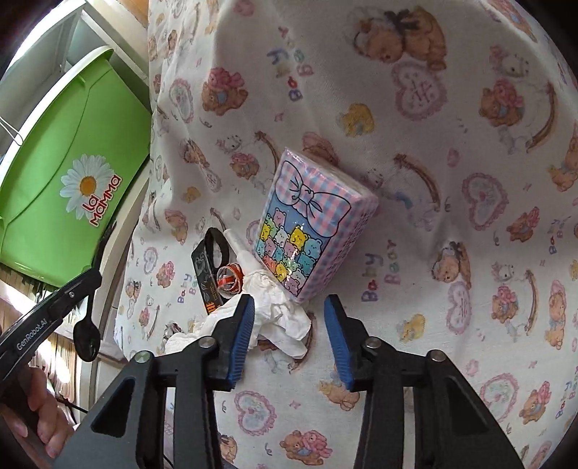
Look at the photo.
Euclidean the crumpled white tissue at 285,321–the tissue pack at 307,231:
57 millimetres
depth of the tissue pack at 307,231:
106 millimetres
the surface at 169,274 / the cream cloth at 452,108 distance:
269 millimetres
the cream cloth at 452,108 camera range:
63 millimetres
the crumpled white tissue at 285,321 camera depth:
126 millimetres
